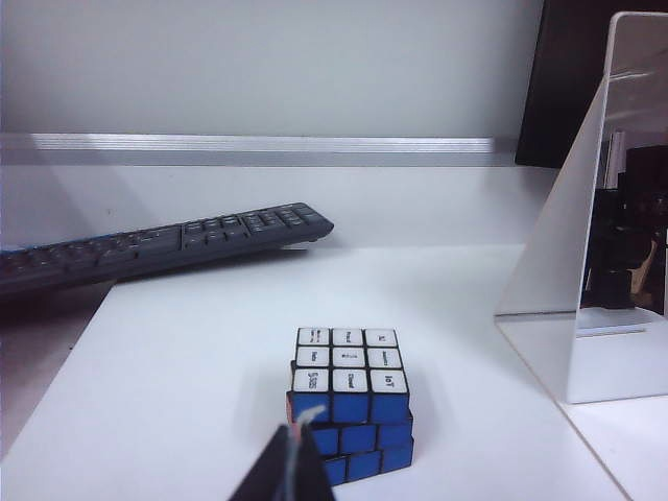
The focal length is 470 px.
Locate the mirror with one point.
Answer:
(616, 209)

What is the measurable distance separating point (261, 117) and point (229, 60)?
7.1cm

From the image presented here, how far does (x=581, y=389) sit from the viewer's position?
0.298 meters

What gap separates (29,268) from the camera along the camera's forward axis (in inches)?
17.31

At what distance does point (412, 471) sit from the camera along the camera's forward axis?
0.251 metres

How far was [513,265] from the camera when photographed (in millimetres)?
504

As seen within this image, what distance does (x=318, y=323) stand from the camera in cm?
38.3

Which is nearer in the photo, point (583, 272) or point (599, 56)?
point (583, 272)

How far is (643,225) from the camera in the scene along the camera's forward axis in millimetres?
295

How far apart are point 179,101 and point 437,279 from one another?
1.182ft

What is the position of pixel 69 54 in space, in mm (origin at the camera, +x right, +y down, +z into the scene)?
(-300, -216, 521)

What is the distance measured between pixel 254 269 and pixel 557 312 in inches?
11.07

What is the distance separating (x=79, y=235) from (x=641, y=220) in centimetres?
56.1

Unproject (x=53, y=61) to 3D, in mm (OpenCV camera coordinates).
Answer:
(-317, -209, 521)

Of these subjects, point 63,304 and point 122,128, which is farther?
point 122,128

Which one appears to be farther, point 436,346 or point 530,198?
point 530,198

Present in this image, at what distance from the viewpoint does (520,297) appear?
1.161 ft

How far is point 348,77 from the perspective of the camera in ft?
1.866
